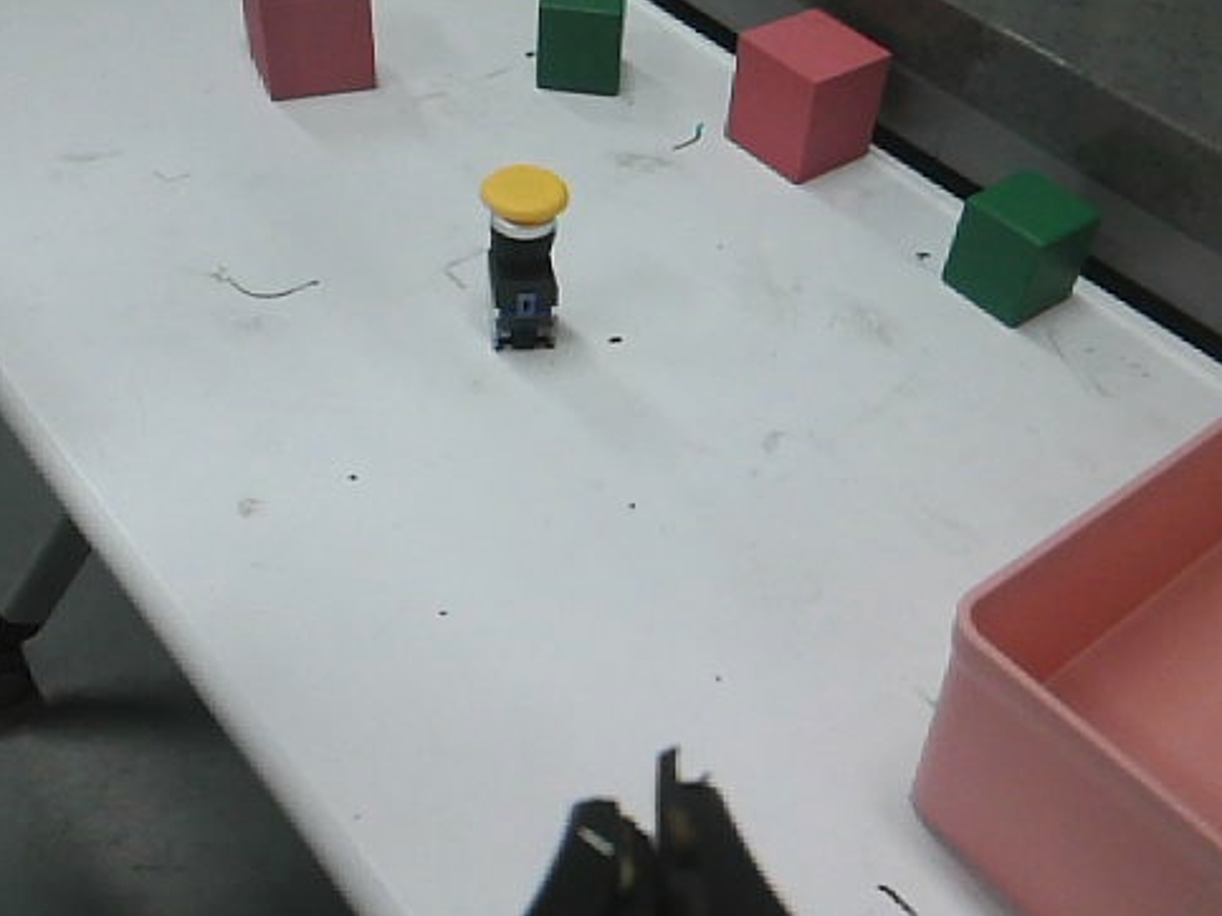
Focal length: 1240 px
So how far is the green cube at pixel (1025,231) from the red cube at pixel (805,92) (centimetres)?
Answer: 14.3
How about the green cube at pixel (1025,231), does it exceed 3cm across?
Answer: yes
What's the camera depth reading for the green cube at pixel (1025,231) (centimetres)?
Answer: 59.4
